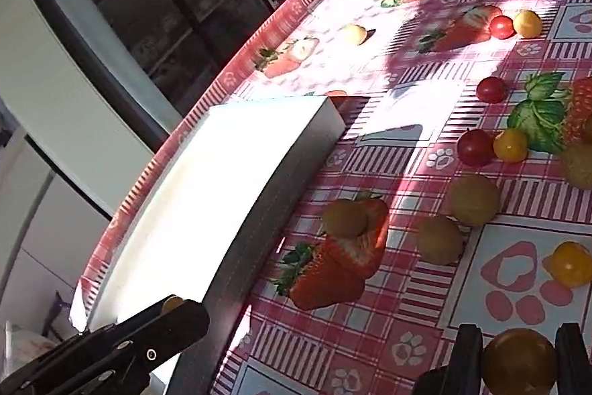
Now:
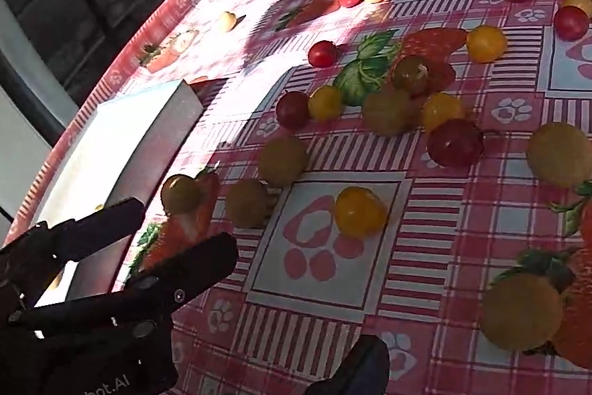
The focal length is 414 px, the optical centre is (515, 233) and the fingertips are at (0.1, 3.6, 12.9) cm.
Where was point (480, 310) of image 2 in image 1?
out of view
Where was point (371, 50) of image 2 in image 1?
[541, 92]
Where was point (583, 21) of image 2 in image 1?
out of view
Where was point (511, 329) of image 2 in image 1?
out of view
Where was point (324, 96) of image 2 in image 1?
[510, 138]
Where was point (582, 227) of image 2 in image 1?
out of view
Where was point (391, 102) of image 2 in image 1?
[588, 157]
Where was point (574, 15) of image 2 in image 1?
out of view
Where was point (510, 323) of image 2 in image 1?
out of view
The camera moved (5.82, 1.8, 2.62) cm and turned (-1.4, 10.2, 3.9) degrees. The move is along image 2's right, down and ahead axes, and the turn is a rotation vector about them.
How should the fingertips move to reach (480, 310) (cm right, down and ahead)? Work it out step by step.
Same point in image 1: out of view, so can't triangulate
Estimated depth ~ 14.5 cm
Right of the camera = (x - centre x) * depth / focal length = (480 - 515) * 14.5 / 414 = -1.2 cm
Down from the camera = (y - centre y) * depth / focal length = (310 - 233) * 14.5 / 414 = 2.7 cm
From the fingertips = (right, down, depth) - fingertips = (-1.2, 2.7, 14.5) - (0.1, 3.6, 12.9) = (-1.3, -0.9, 1.6) cm
Would the fingertips close on that exact spot? no
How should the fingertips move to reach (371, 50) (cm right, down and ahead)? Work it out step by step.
Same point in image 1: (541, 92)
Lens distortion: too large to triangulate
Estimated depth ~ 24.2 cm
Right of the camera ~ -9.5 cm
Down from the camera ~ -12.1 cm
From the fingertips = (right, down, depth) - fingertips = (-9.5, -12.1, 24.2) - (0.1, 3.6, 12.9) = (-9.6, -15.7, 11.3) cm
Would the fingertips close on that exact spot? no
